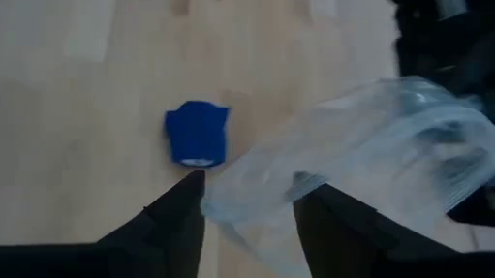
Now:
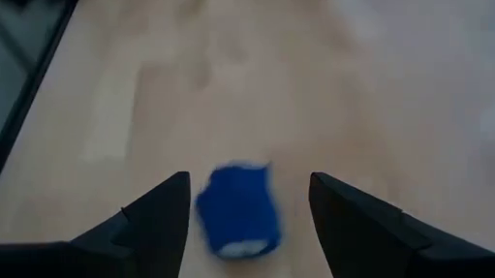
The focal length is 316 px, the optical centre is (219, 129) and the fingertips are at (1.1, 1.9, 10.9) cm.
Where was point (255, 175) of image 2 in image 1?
[218, 112]
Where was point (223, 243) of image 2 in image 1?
[183, 157]
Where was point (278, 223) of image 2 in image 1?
[226, 150]
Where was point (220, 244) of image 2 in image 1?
[181, 157]
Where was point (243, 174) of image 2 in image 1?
[210, 109]
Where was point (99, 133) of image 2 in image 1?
[75, 31]
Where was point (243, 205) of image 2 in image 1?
[206, 133]
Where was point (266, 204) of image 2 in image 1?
[223, 137]
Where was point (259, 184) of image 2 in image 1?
[220, 119]
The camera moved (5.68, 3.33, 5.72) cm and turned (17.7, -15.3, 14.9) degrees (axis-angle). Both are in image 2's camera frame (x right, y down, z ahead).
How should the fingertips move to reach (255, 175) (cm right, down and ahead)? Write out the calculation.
Same point in image 1: (218, 112)
Lens distortion: small
Corrected for the turn = (218, 112) rotated by (-17.7, 15.3, -14.9) degrees = (314, 201)
Shift in x = 314 - 255 = 59 px
Pixels from centre = 314 - 219 = 95 px
Depth = (focal length * move right - pixels from centre * move ahead) / shift = (316 * 5.68 - 95 * 5.72) / 59 = (1794.88 - 543.4) / 59 = 1251.48 / 59 = 21.2 cm
Right of the camera = (x - centre x) * depth / focal length = (255 - 219) * 21.2 / 316 = 2.4 cm
Down from the camera = (y - centre y) * depth / focal length = (175 - 129) * 21.2 / 316 = 3.1 cm
Offset = (right, down, depth) - fingertips = (2.4, 3.1, 21.2) - (1.1, 1.9, 10.9) = (1.3, 1.2, 10.3) cm
If I closed now, would that point be between the fingertips? no
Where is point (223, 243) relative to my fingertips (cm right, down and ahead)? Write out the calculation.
Same point in image 1: (183, 157)
Lens distortion: small
Corrected for the turn = (183, 157) rotated by (-17.7, 15.3, -14.9) degrees = (291, 260)
Shift in x = 291 - 223 = 68 px
Pixels from centre = 291 - 219 = 72 px
Depth = (focal length * move right - pixels from centre * move ahead) / shift = (316 * 5.68 - 72 * 5.72) / 68 = (1794.88 - 411.84) / 68 = 1383.04 / 68 = 20.3 cm
Right of the camera = (x - centre x) * depth / focal length = (223 - 219) * 20.3 / 316 = 0.3 cm
Down from the camera = (y - centre y) * depth / focal length = (243 - 129) * 20.3 / 316 = 7.3 cm
Offset = (right, down, depth) - fingertips = (0.3, 7.3, 20.3) - (1.1, 1.9, 10.9) = (-0.8, 5.4, 9.4) cm
If I closed now, would that point be between the fingertips? no
